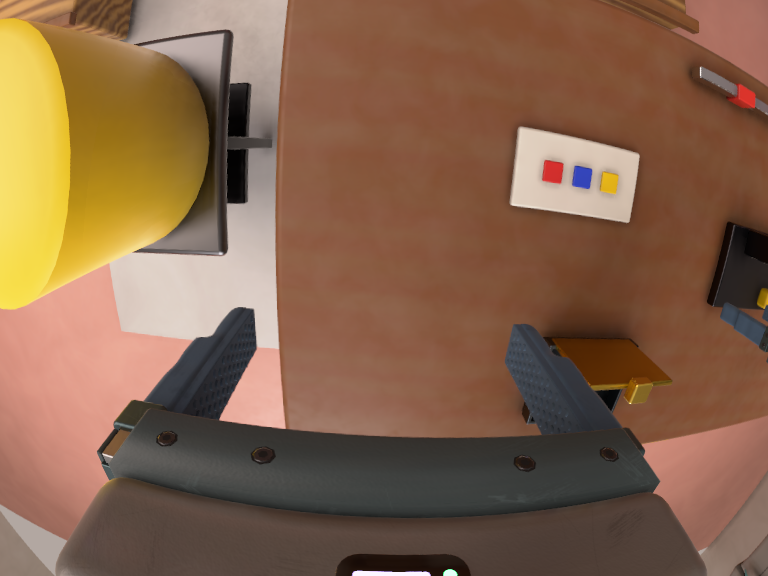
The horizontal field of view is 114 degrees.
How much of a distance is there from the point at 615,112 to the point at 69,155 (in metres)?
0.569

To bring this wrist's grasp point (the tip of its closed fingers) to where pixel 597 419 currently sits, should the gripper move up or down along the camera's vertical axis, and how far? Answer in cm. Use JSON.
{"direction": "down", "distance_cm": 1.8}

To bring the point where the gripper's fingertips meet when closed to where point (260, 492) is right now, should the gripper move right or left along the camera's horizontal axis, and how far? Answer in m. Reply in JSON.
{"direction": "left", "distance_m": 0.021}

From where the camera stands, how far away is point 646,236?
1.242 ft

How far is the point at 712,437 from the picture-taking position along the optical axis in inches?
63.65

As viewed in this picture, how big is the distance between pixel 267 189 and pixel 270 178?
0.036 metres

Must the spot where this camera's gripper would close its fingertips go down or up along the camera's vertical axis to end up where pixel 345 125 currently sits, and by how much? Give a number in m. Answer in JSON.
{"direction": "up", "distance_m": 0.174}

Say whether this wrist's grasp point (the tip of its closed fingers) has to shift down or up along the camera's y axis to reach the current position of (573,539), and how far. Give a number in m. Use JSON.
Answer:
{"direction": "down", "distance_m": 0.020}

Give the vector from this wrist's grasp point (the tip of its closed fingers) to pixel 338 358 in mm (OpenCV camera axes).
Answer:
(-51, 58, 265)

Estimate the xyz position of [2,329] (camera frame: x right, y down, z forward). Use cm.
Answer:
(-201.9, 22.0, 131.3)

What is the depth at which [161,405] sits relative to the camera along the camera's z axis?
8.6 centimetres

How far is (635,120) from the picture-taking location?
332mm

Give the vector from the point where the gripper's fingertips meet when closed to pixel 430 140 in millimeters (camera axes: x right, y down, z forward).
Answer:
(44, -161, 183)

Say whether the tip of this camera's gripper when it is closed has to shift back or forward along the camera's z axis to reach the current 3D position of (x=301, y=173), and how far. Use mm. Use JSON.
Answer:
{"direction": "forward", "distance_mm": 193}

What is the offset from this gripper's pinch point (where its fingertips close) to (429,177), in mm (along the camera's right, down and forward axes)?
(44, -128, 196)

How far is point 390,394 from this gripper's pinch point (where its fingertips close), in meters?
0.302

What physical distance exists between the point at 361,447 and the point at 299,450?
0.012 m

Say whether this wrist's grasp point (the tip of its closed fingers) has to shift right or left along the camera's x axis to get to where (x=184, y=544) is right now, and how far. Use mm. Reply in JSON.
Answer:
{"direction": "left", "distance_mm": 30}

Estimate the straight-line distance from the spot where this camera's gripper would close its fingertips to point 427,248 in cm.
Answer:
23.3

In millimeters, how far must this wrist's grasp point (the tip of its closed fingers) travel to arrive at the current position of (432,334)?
262
